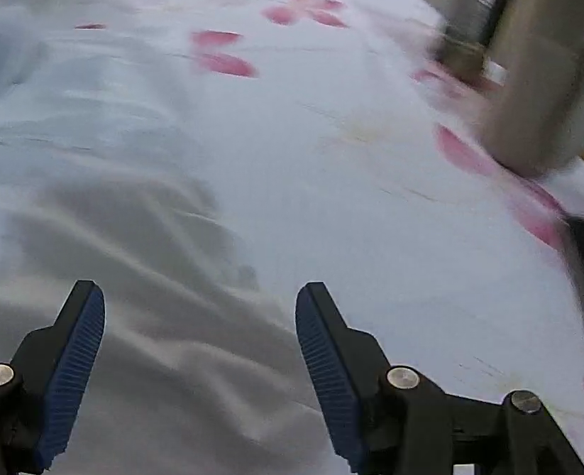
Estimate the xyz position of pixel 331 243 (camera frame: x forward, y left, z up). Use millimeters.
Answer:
(207, -19, -3)

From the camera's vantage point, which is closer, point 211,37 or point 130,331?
point 130,331

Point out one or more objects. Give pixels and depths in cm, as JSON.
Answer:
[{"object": "steel flask", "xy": [558, 52], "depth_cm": 19.5}]

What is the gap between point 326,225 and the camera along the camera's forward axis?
0.704 ft

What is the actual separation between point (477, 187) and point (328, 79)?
0.133 meters

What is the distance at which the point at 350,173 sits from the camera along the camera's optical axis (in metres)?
0.244

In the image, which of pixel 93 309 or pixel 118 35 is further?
pixel 118 35

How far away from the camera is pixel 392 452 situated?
0.073 metres

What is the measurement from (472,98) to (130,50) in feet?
0.910

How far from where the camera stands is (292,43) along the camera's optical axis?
0.338 m

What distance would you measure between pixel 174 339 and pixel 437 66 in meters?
0.322

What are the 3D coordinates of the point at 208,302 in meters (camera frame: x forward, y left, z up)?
(0.170, 0.032, -0.026)

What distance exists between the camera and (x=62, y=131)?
0.220m

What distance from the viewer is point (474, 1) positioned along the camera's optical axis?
167.4 cm

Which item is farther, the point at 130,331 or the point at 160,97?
the point at 160,97

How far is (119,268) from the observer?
0.173m

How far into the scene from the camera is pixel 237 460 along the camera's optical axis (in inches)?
5.31
